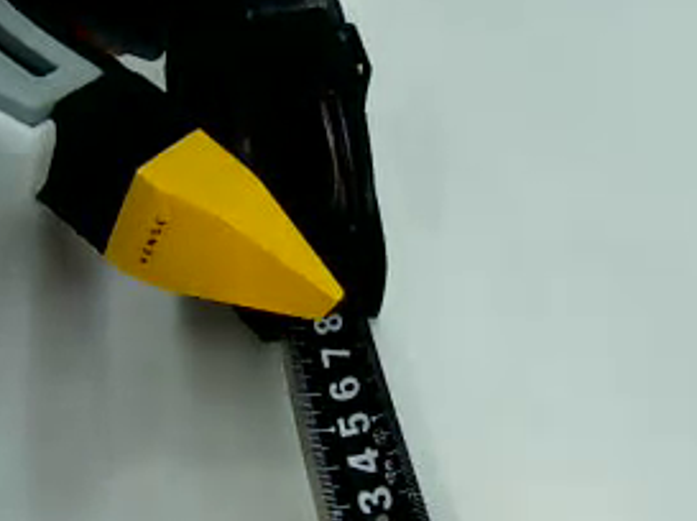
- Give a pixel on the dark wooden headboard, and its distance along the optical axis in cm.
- I can't spot any dark wooden headboard.
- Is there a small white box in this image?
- Nope
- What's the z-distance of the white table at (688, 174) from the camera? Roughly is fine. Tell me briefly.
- It's about 18cm away.
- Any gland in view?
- Nope
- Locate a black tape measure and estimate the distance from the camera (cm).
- (299, 75), 12cm
